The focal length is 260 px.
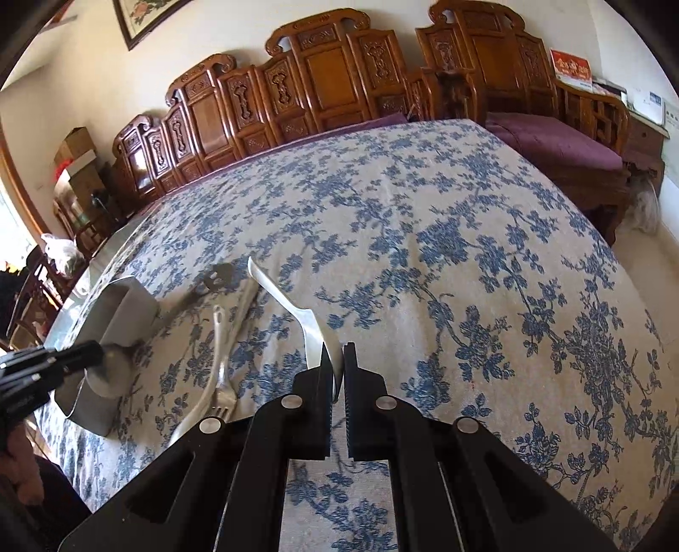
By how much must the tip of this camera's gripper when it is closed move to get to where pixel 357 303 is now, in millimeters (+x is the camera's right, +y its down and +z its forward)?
(14, -23, 77)

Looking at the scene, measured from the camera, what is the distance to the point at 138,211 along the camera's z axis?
1416 millimetres

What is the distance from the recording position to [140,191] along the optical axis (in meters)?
1.403

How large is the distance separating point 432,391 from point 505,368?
5.1cm

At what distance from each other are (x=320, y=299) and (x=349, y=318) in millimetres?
35

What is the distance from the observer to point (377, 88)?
921 mm

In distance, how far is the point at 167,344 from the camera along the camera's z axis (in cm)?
23.7

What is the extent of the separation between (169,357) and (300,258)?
0.176 metres

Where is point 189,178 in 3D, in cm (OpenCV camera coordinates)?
(-90.4, -65.9, 131.3)

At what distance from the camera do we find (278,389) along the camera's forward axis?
17.3 cm

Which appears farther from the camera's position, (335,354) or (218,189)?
(218,189)

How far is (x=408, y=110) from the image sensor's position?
96.7 cm

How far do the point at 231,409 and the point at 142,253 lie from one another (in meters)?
0.485

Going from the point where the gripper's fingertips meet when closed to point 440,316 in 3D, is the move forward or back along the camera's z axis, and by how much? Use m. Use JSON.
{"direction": "forward", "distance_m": 0.047}

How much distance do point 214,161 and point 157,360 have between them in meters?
1.378

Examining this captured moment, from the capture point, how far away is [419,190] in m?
0.298

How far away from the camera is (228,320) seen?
235mm

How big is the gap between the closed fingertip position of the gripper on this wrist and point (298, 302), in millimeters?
106

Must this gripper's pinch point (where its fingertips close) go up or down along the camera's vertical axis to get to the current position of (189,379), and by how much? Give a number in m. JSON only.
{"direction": "down", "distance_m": 0.047}

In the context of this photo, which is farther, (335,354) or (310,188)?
(310,188)

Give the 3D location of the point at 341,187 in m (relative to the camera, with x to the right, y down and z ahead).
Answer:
(0.005, -0.140, 0.354)

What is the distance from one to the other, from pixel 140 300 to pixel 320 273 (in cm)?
23.1

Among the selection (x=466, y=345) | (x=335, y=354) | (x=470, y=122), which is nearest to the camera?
(x=335, y=354)

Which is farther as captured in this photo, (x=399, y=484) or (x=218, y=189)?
(x=218, y=189)

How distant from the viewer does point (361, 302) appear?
20.6cm

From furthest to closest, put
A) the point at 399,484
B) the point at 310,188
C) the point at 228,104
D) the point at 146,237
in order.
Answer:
the point at 228,104, the point at 146,237, the point at 310,188, the point at 399,484

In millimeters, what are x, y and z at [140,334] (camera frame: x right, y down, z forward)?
(-242, 58, 249)
